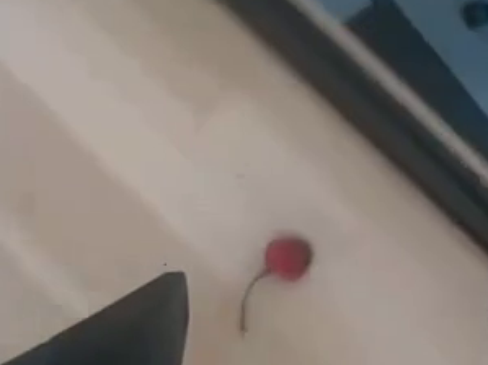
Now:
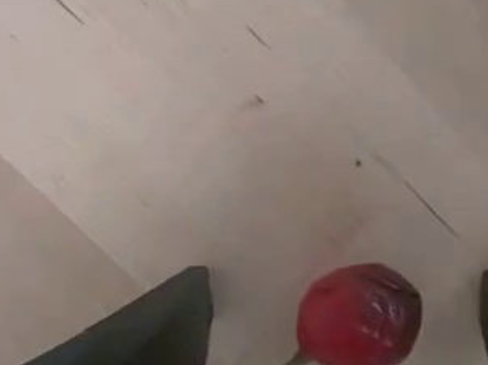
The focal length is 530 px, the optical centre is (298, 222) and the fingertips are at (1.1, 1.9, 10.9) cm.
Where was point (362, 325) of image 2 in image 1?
[292, 256]
